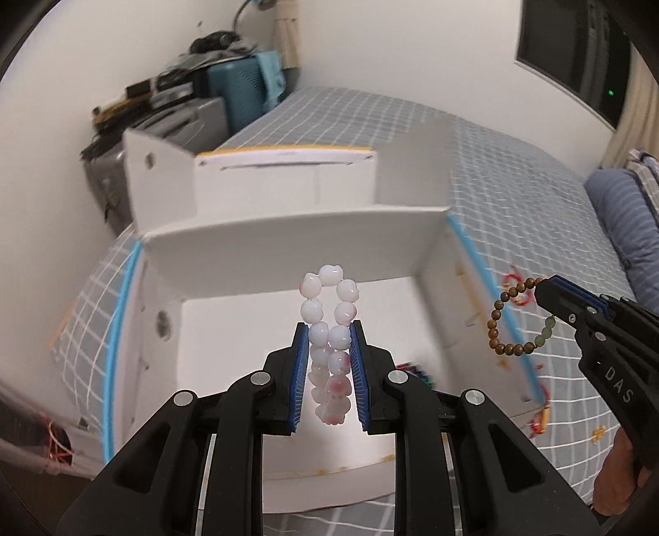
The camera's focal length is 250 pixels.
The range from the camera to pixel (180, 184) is 0.319m.
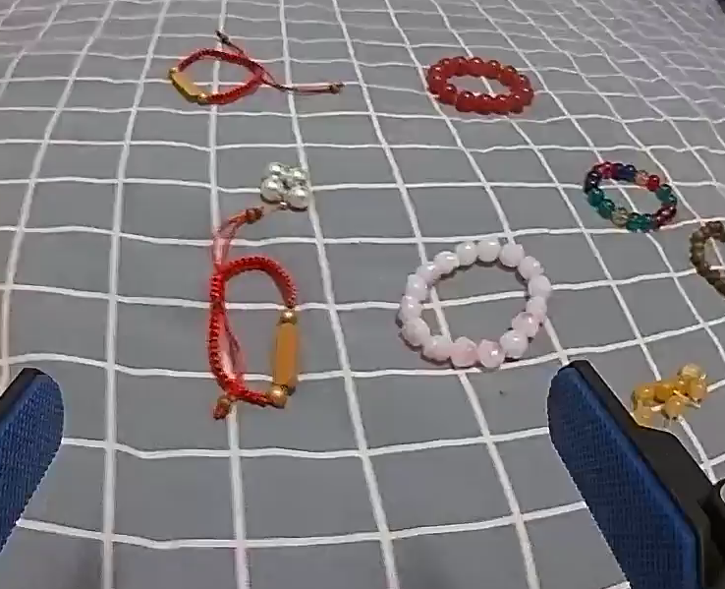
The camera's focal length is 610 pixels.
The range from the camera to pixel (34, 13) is 0.421m.
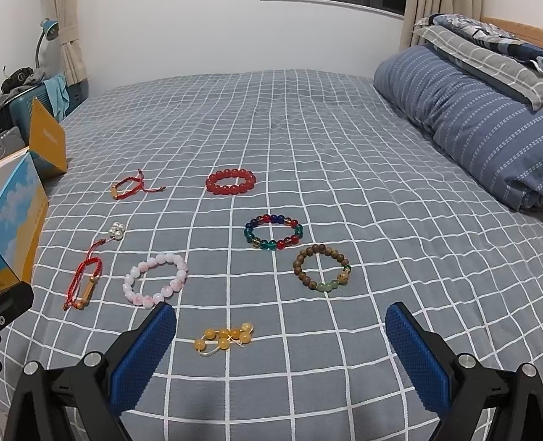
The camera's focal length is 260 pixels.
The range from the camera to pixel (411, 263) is 0.272m.
